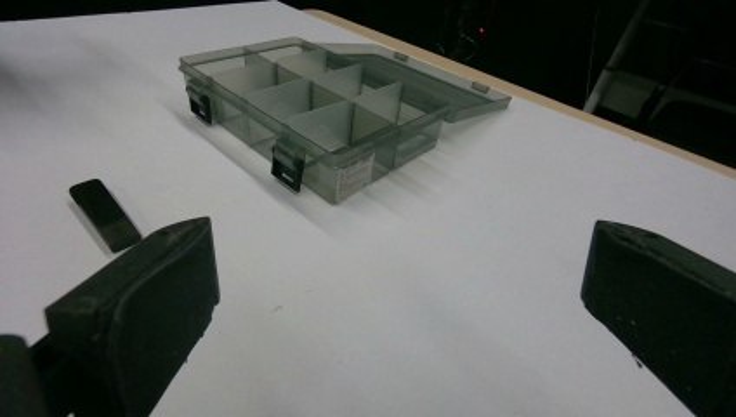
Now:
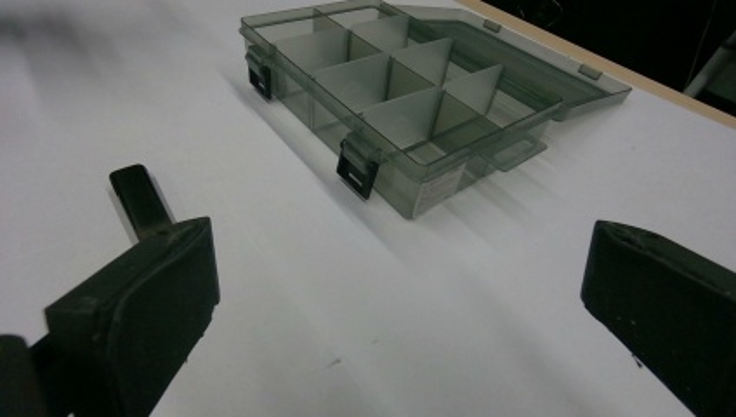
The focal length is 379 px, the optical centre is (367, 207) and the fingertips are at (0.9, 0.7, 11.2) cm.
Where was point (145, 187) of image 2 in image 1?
[105, 196]
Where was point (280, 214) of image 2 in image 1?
[225, 210]
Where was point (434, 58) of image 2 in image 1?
[348, 80]
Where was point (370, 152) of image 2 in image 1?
[296, 151]
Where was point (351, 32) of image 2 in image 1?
[277, 64]
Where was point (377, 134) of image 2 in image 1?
[300, 136]
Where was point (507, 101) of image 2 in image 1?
[410, 111]
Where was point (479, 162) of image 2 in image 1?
[387, 155]
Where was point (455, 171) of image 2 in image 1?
[366, 161]
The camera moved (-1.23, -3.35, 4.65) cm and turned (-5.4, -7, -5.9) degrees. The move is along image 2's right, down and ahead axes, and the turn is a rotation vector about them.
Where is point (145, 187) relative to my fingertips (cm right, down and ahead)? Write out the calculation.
Same point in image 1: (105, 196)
Lens distortion: small
Without the rotation = (105, 196) rotated by (5.4, 7, 5.9) degrees = (170, 139)
Shift in y = 139 - 187 = -48 px
Pixels from centre = 139 - 207 = -68 px
Depth = (focal length · move down - pixels from centre · move ahead) / shift = (379 · (-3.35) - (-68) · 4.65) / (-48) = (-1269.65 - (-316.2)) / (-48) = -953.45 / (-48) = 19.9 cm
Right of the camera = (x - centre x) · depth / focal length = (145 - 367) · 19.9 / 379 = -11.7 cm
Down from the camera = (y - centre y) · depth / focal length = (187 - 207) · 19.9 / 379 = -1.1 cm
From the fingertips = (right, down, depth) - fingertips = (-11.7, -1.1, 19.9) - (0.9, 0.7, 11.2) = (-12.6, -1.8, 8.7) cm
If I closed now, would that point be between the fingertips? no
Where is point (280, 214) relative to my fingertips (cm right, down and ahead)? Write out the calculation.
Same point in image 1: (225, 210)
Lens distortion: small
Without the rotation = (225, 210) rotated by (5.4, 7, 5.9) degrees = (277, 163)
Shift in y = 163 - 214 = -51 px
Pixels from centre = 163 - 207 = -44 px
Depth = (focal length · move down - pixels from centre · move ahead) / shift = (379 · (-3.35) - (-44) · 4.65) / (-51) = (-1269.65 - (-204.6)) / (-51) = -1065.05 / (-51) = 20.9 cm
Right of the camera = (x - centre x) · depth / focal length = (280 - 367) · 20.9 / 379 = -4.8 cm
Down from the camera = (y - centre y) · depth / focal length = (214 - 207) · 20.9 / 379 = 0.4 cm
From the fingertips = (right, down, depth) - fingertips = (-4.8, 0.4, 20.9) - (0.9, 0.7, 11.2) = (-5.7, -0.3, 9.7) cm
If I closed now, would that point be between the fingertips? no
